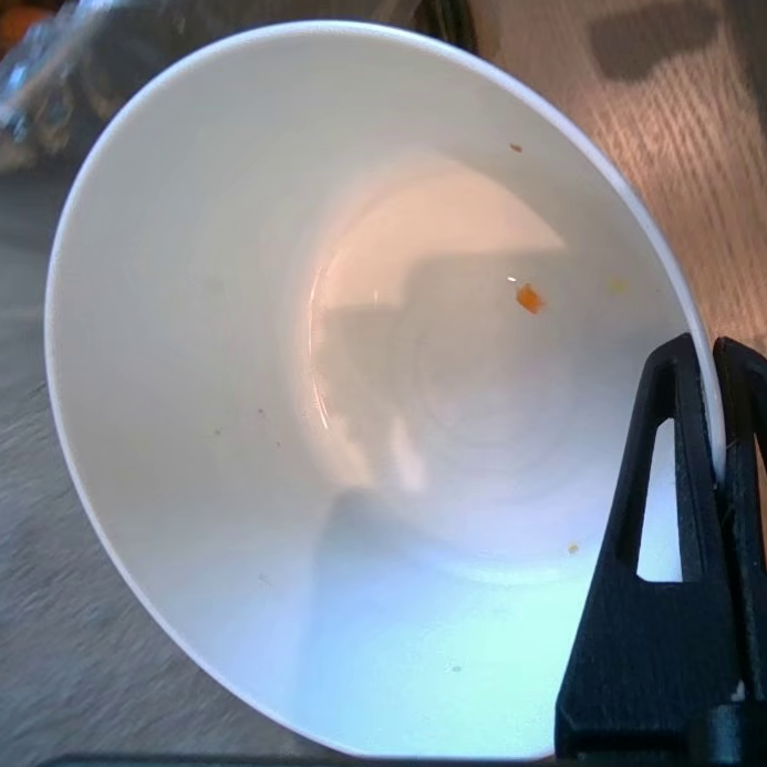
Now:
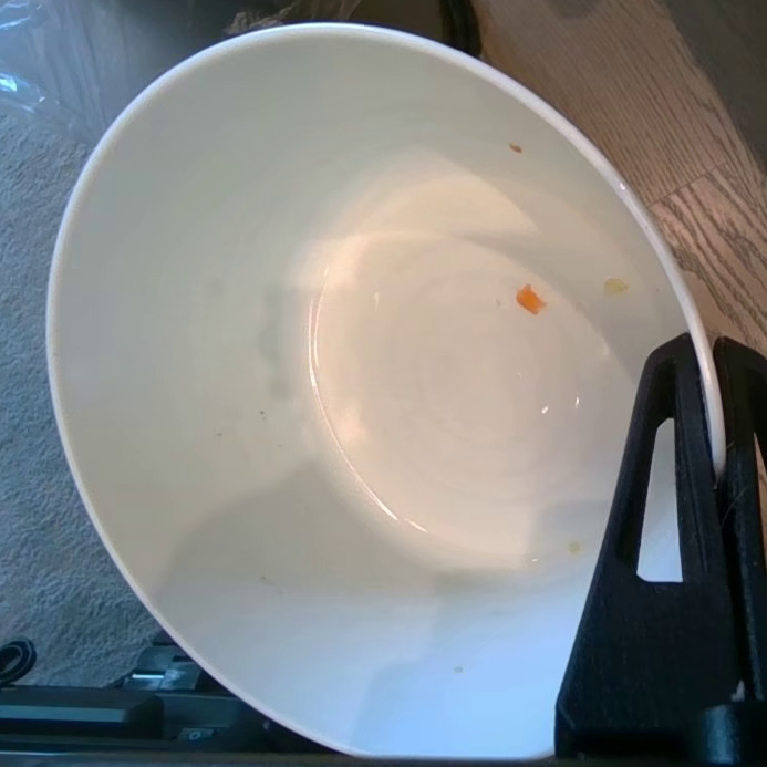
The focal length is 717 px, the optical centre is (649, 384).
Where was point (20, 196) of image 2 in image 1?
out of view
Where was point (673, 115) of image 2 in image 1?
[723, 268]
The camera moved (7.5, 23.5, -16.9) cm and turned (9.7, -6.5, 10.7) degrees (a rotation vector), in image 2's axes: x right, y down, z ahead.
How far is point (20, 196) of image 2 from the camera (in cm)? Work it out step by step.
Same point in image 1: out of view, so can't triangulate
Estimated depth ≈ 63.0 cm
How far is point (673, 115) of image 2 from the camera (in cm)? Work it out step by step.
Same point in image 1: (723, 268)
Lens distortion: small
With the camera's turn undone = (723, 268) rotated by (-9.7, 6.5, -10.7) degrees = (793, 370)
Shift in y = 370 − 115 = 255 px
Pixels from centre = 370 − 384 = -14 px
Depth = (focal length × move down − pixels from centre × move ahead) ÷ shift = (717 × 23.5 − (-14) × (-16.9)) ÷ 255 = (16849.5 − 236.6) ÷ 255 = 16612.9 ÷ 255 = 65.1 cm
